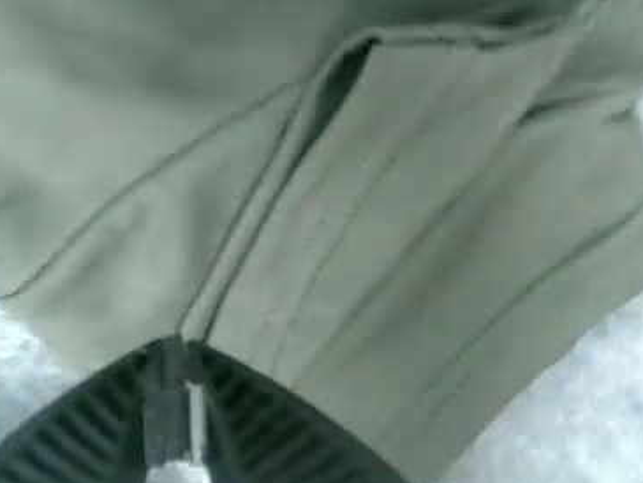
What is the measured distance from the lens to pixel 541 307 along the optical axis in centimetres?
20.4

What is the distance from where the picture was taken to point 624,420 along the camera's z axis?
22.3cm

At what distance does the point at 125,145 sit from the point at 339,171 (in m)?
0.048

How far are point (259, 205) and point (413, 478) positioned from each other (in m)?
0.093

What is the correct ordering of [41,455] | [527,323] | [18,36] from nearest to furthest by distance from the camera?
[41,455] < [18,36] < [527,323]

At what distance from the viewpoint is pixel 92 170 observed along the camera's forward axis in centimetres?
17.4

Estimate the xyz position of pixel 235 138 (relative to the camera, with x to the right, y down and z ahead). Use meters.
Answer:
(-0.019, -0.023, 0.175)

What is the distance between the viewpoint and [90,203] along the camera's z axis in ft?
0.581

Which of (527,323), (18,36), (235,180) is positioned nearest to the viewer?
(18,36)

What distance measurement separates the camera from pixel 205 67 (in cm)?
16.7

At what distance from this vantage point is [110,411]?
0.353ft

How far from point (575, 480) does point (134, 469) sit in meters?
0.159

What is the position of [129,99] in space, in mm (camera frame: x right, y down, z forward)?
(-41, -31, 168)

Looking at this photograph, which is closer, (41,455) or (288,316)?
(41,455)

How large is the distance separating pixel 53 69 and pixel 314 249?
0.237 ft

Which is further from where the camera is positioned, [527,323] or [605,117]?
[527,323]

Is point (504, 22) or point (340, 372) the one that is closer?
point (504, 22)

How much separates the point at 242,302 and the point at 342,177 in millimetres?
40

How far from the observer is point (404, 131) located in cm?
18.0

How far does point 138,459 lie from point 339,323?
0.095 m

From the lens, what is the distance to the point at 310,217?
18.6 cm

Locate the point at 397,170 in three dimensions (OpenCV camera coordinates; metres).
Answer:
(0.017, -0.016, 0.184)

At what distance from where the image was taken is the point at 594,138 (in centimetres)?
18.6
